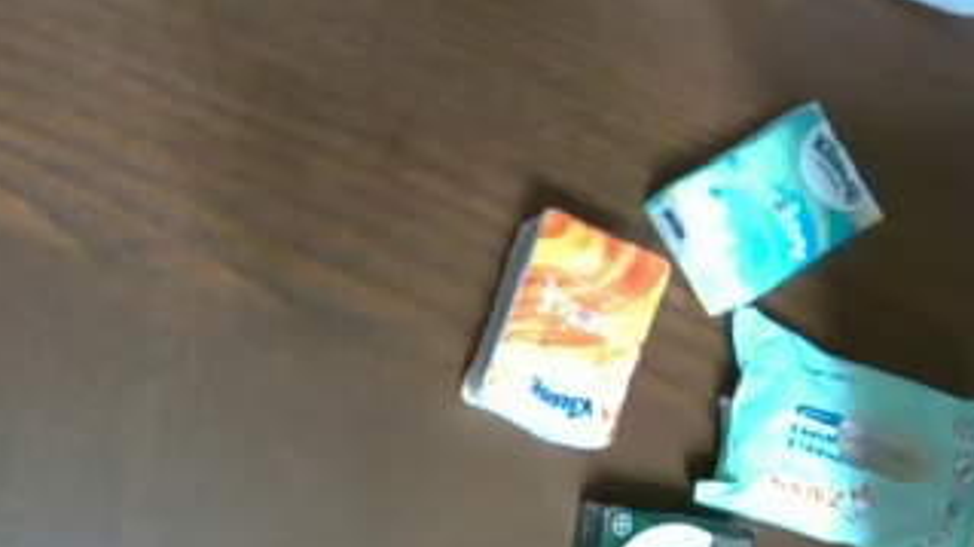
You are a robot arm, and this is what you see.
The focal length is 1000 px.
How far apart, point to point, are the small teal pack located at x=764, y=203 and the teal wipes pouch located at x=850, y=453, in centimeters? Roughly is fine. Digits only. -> 10
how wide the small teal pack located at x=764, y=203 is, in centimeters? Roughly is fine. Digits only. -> 5
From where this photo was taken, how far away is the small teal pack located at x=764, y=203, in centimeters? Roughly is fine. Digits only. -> 37
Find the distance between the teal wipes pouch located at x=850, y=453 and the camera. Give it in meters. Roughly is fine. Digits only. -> 0.37
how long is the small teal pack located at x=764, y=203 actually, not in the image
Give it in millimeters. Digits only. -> 77
